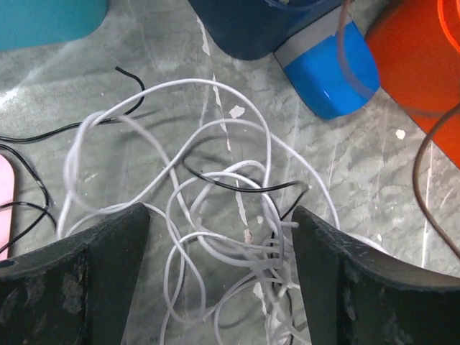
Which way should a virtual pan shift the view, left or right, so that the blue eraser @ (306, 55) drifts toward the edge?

Left

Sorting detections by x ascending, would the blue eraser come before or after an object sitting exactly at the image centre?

After

